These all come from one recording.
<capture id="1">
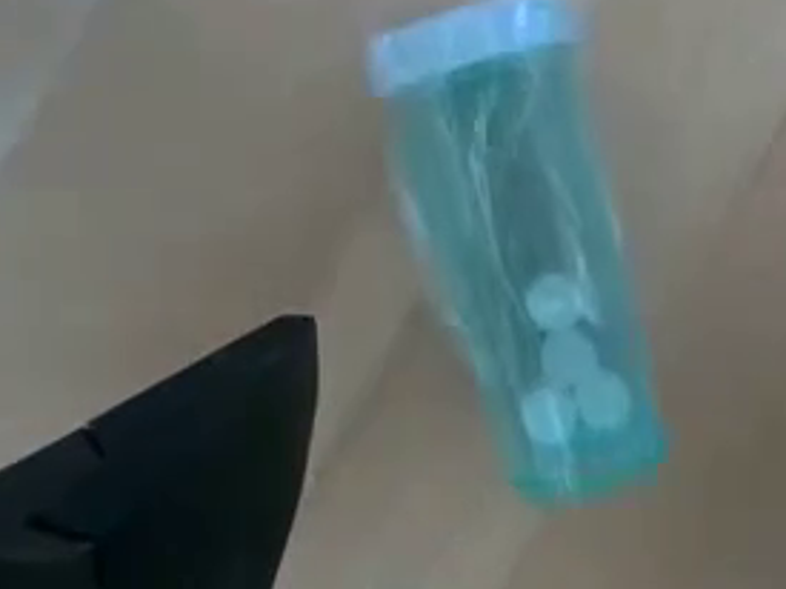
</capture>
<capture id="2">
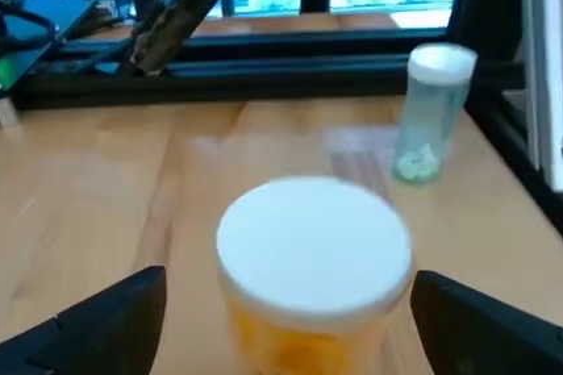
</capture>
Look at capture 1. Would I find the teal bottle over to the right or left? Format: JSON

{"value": "right"}

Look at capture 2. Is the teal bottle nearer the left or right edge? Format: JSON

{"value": "right"}

